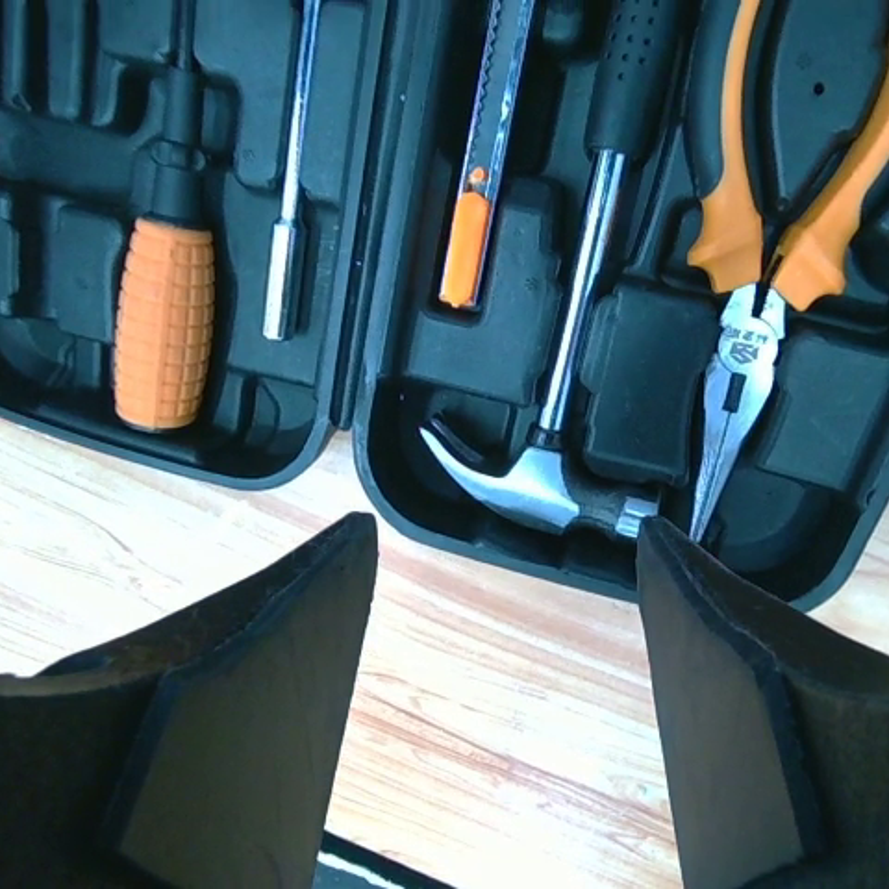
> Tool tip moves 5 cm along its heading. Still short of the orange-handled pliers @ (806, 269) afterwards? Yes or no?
yes
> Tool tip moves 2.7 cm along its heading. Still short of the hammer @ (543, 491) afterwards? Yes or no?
yes
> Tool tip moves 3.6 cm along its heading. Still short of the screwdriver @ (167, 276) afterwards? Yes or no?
yes
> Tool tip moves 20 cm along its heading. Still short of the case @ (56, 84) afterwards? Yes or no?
no
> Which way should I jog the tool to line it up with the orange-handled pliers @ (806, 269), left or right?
right
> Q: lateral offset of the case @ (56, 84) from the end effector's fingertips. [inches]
left by 5.2
